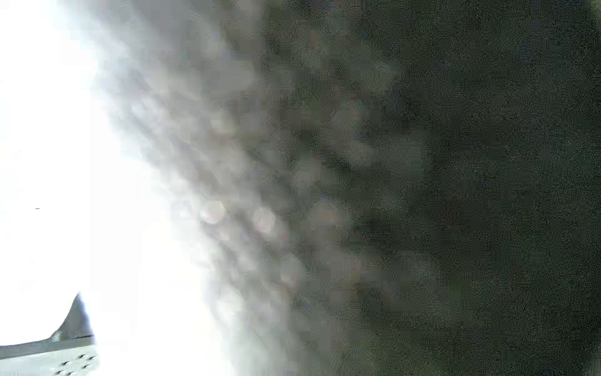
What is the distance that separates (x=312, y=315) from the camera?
0.177 ft

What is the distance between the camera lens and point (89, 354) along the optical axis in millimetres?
243

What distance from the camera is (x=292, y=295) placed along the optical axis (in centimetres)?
5.4

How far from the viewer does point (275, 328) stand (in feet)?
0.176

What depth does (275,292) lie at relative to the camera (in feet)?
0.178

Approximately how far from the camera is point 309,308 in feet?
0.176

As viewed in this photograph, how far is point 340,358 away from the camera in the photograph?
51mm
